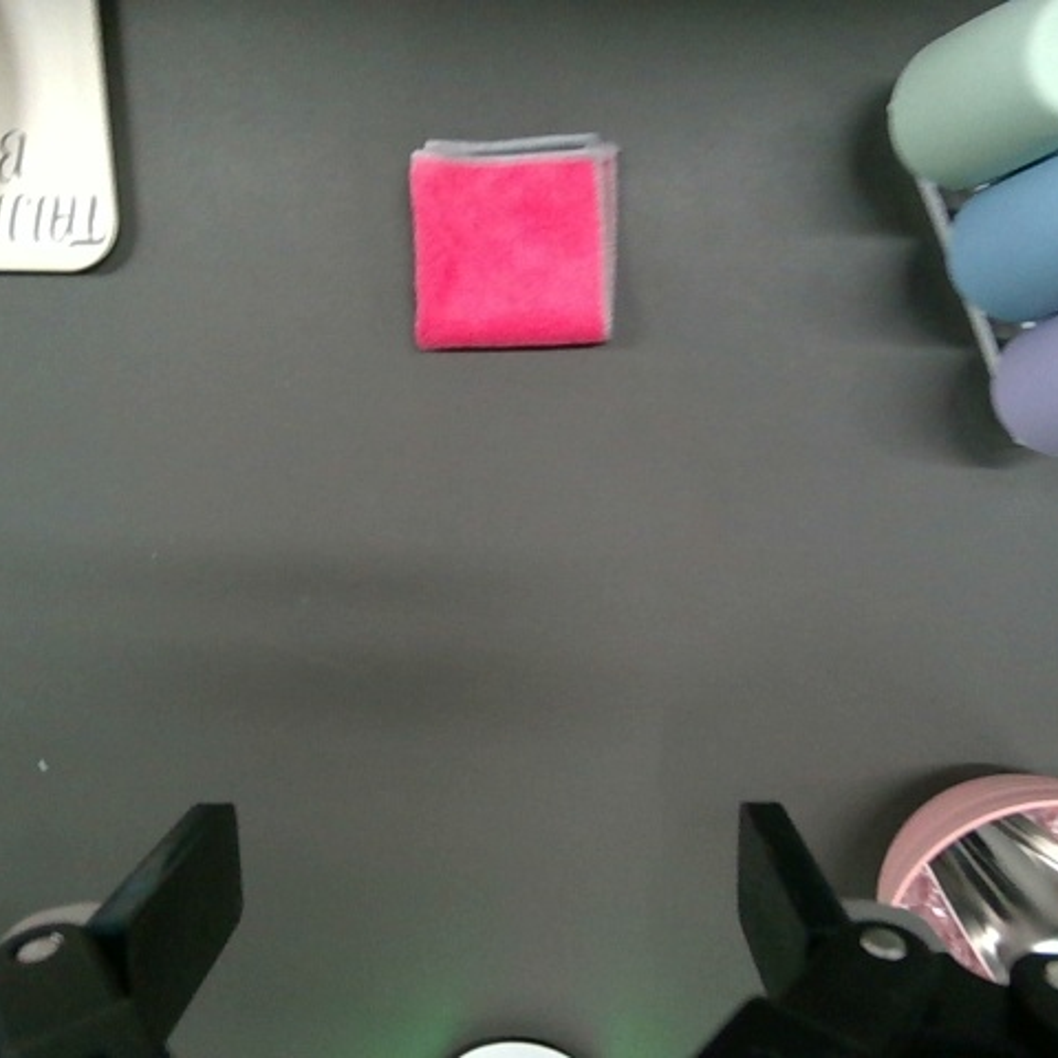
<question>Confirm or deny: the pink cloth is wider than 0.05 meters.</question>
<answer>yes</answer>
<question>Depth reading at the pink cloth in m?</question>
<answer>0.505</answer>
